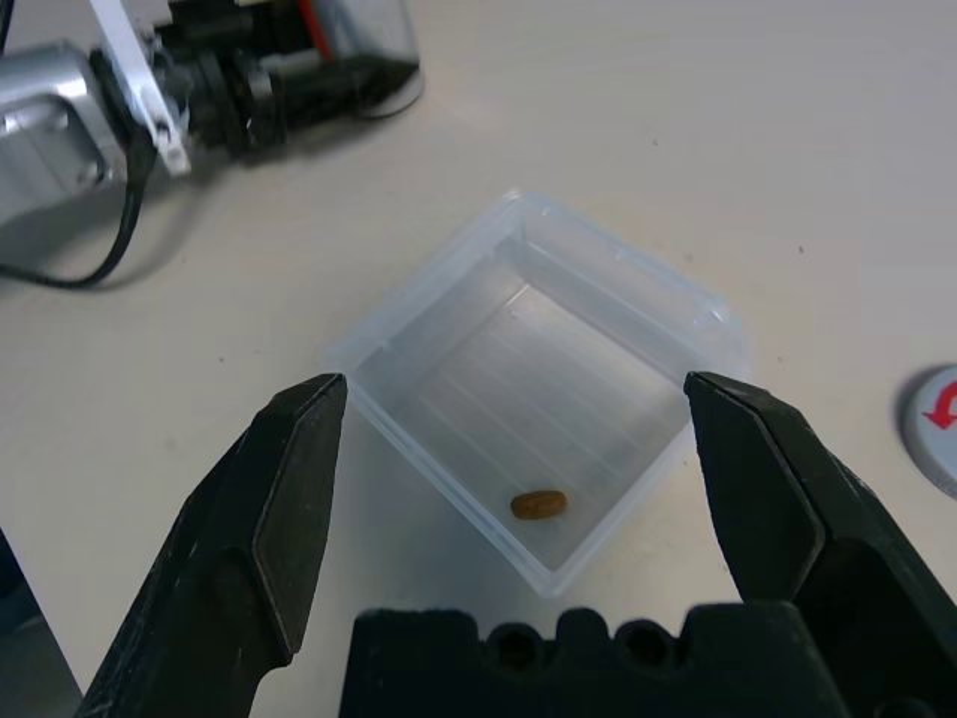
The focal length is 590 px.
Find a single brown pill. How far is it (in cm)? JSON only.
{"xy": [540, 504], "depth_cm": 21.1}
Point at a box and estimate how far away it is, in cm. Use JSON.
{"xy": [524, 373], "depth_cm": 25.3}
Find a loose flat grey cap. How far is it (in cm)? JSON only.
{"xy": [939, 427], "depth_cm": 20.1}
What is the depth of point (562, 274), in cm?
26.7
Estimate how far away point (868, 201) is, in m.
0.266
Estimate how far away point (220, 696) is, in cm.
7.4
